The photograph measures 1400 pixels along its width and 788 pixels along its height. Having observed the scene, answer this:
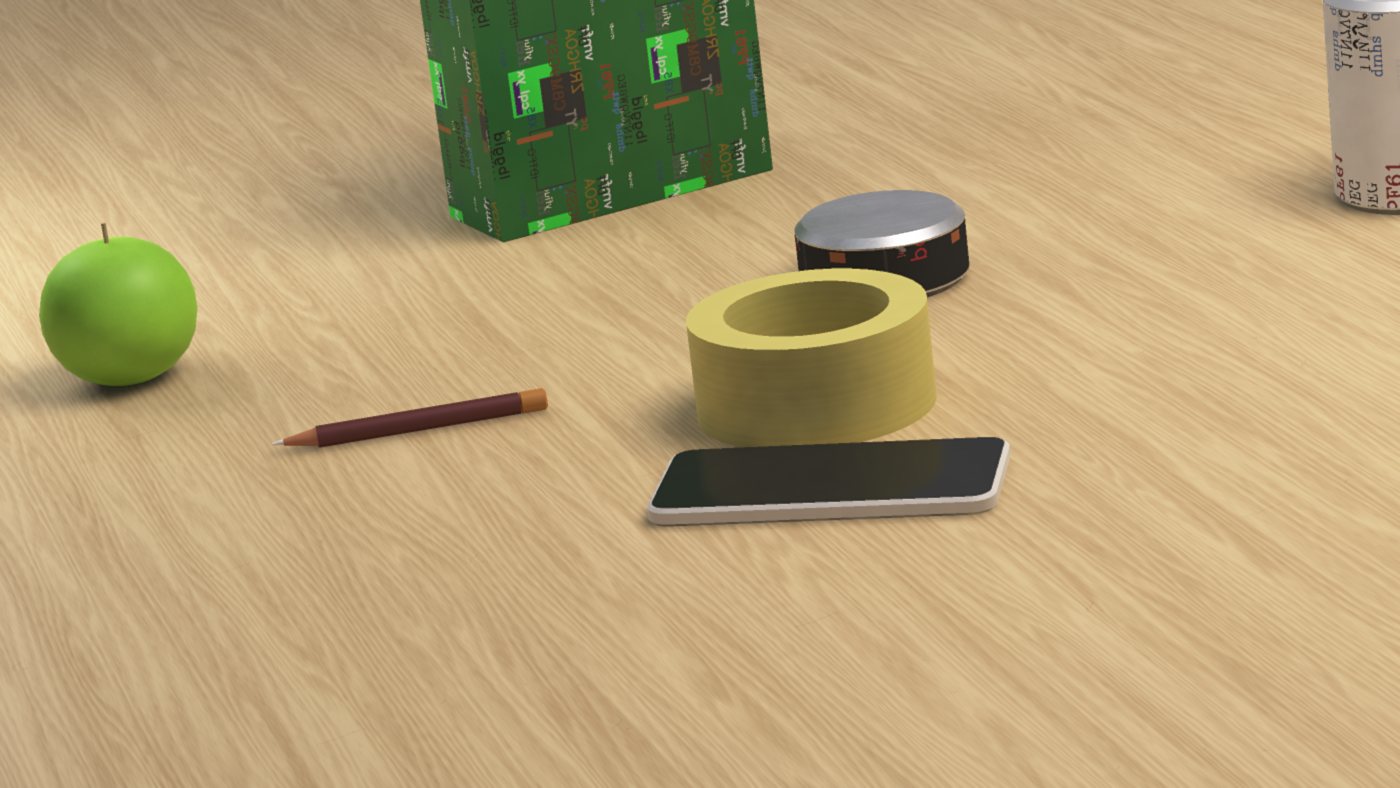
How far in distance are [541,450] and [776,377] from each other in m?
0.121

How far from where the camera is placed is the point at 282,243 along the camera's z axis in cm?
213.2

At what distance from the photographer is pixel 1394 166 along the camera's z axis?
6.387 feet

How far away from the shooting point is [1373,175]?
195.4 centimetres

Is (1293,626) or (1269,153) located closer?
(1293,626)

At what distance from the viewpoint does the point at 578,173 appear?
209.8cm

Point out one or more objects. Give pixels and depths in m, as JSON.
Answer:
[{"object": "can", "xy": [888, 237], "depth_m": 1.906}, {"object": "phone", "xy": [831, 482], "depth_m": 1.678}]

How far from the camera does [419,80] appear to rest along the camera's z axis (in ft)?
7.963

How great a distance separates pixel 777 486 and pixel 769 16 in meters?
0.844

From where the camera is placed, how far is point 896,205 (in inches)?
76.84

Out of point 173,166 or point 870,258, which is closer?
point 870,258

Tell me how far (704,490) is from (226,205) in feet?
2.005

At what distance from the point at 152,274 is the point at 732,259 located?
304 millimetres

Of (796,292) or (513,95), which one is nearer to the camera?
(796,292)

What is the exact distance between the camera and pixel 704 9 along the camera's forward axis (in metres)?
2.111

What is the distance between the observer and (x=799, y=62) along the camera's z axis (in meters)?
2.365

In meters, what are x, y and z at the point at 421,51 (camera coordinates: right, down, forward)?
(-0.177, -0.218, 2.495)

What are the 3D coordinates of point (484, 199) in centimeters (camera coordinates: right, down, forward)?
(-11.5, -10.4, 209.3)
